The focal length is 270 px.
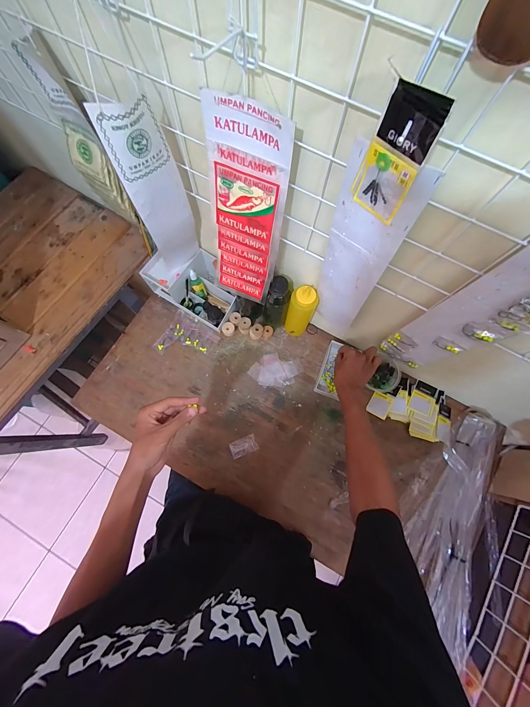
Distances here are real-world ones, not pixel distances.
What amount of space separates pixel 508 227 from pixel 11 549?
2.155 metres

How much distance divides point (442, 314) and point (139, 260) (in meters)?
0.700

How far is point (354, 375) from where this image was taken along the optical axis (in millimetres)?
599

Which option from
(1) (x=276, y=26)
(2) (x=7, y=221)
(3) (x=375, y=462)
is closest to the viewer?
(1) (x=276, y=26)

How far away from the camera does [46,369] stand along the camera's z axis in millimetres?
648

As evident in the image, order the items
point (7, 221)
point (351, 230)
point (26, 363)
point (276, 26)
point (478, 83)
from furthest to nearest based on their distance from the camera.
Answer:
point (7, 221), point (26, 363), point (351, 230), point (276, 26), point (478, 83)

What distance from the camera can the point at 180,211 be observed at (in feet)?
1.734

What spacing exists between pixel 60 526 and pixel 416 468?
157.9 centimetres

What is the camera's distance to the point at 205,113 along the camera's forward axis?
331 mm

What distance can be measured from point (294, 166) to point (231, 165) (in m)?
0.086

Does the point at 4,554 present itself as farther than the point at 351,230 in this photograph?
Yes

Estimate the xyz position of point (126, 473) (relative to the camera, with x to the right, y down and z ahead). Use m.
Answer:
(-0.201, 0.174, 0.399)

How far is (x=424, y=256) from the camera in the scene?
1.265 feet

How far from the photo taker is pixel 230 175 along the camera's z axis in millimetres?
392

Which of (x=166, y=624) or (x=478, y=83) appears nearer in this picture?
(x=478, y=83)

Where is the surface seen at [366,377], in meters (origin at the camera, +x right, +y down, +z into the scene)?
(0.223, 0.052, 0.605)

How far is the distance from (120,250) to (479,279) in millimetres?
774

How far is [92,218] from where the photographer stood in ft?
2.432

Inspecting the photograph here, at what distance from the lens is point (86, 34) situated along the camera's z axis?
1.181ft

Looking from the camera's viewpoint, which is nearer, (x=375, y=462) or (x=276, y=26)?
(x=276, y=26)

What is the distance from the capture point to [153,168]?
0.422 metres

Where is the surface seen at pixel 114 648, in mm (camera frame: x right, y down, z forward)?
(-133, 260, 242)

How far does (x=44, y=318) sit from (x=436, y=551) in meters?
1.040
